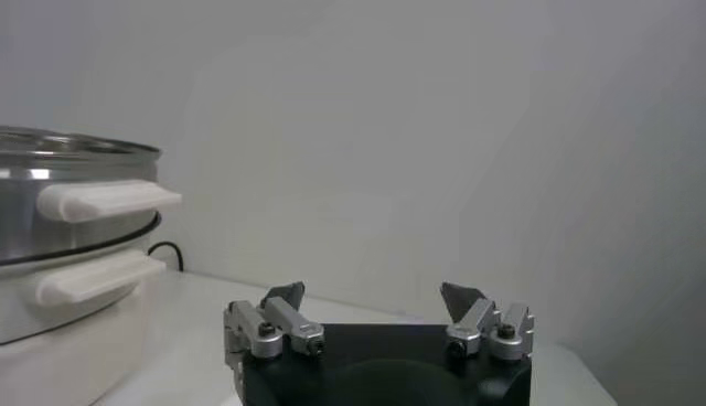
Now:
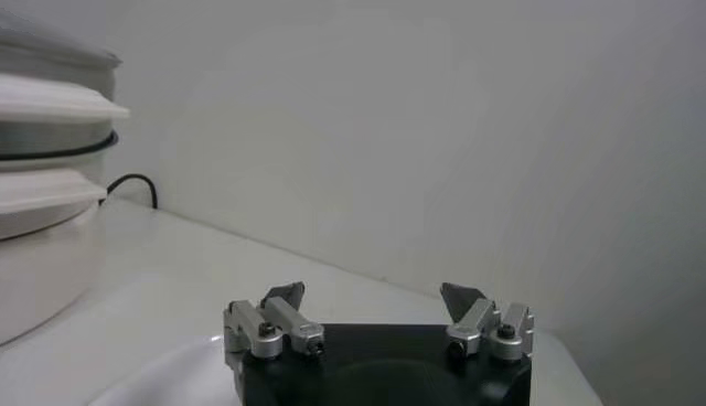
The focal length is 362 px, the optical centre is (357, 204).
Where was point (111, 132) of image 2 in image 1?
[156, 213]
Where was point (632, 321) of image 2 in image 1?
[638, 325]
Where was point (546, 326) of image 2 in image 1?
[560, 339]
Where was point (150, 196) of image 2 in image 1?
[177, 261]
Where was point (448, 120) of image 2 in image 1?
[441, 162]
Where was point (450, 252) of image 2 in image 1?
[460, 280]
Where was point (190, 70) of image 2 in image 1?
[206, 143]
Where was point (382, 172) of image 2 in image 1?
[388, 215]
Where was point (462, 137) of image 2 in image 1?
[456, 175]
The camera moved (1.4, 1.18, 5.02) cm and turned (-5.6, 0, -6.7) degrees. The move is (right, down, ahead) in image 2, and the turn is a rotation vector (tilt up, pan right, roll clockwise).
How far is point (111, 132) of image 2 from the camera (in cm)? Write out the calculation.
Same point in image 1: (156, 213)
Lens distortion: small
With the camera's turn undone = (156, 213) rotated by (5.6, 0, 6.7) degrees = (157, 154)
Parallax in x = 157 - 111 = 46 px
Pixels from centre = 157 - 357 = -200 px
Depth = (focal length * move right - pixels from centre * move ahead) / parallax = (362 * 1.4 - (-200) * 5.02) / 46 = (506.8 - (-1004)) / 46 = 1510.8 / 46 = 32.8 cm
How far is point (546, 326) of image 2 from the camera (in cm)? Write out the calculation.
Same point in image 1: (560, 339)
Lens distortion: small
With the camera's turn undone = (560, 339) rotated by (5.6, 0, 6.7) degrees = (539, 322)
Parallax in x = 539 - 546 = -7 px, too small to triangulate
Estimated depth ~ 49.8 cm
